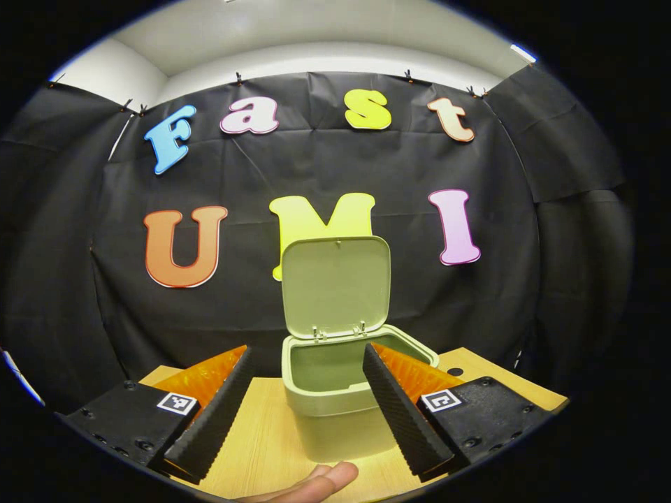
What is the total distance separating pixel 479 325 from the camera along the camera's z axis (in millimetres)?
690

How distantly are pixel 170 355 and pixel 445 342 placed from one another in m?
0.979

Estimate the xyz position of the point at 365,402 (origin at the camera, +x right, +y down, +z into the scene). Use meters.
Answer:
(0.038, 0.185, 0.189)

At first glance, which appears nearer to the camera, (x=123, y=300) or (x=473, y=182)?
(x=123, y=300)

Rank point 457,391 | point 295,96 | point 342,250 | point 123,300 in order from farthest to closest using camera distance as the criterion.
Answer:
point 295,96
point 123,300
point 342,250
point 457,391

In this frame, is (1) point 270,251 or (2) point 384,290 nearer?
(2) point 384,290

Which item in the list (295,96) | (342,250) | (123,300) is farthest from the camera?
(295,96)

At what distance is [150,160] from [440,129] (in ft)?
3.890

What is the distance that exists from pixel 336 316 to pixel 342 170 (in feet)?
1.832

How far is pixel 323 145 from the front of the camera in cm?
71.2

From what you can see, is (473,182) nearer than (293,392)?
No

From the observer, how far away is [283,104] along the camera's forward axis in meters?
0.698

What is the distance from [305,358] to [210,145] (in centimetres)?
82.5

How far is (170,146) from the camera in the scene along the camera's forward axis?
58.8cm

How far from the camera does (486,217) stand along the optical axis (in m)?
0.724

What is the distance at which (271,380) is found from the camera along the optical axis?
1.856ft

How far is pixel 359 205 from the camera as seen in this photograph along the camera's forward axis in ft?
2.326

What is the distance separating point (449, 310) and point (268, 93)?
3.931 feet

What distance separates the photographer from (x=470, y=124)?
747mm

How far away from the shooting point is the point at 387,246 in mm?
363

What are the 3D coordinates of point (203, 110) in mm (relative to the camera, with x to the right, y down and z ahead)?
(-522, -684, 632)

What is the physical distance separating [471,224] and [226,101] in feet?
3.672

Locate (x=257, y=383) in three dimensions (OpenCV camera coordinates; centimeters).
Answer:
(-22.7, 45.8, 54.1)
